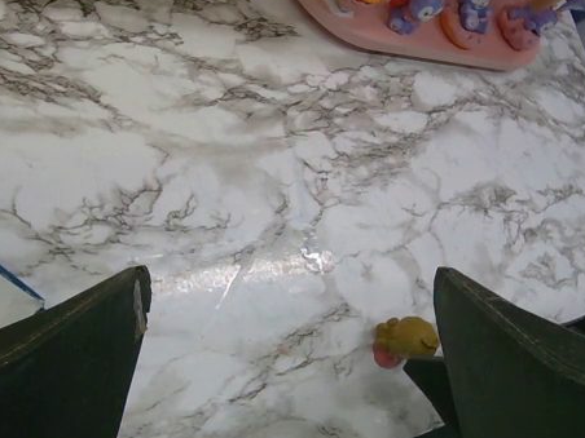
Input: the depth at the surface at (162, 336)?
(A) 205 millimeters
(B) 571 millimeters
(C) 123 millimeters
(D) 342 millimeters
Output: (D)
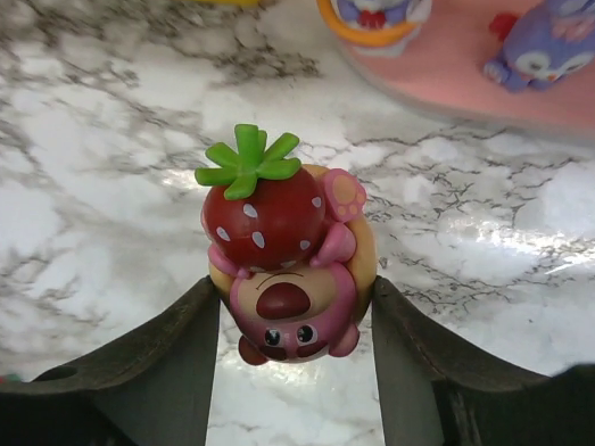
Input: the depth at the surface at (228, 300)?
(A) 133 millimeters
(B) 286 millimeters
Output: (A)
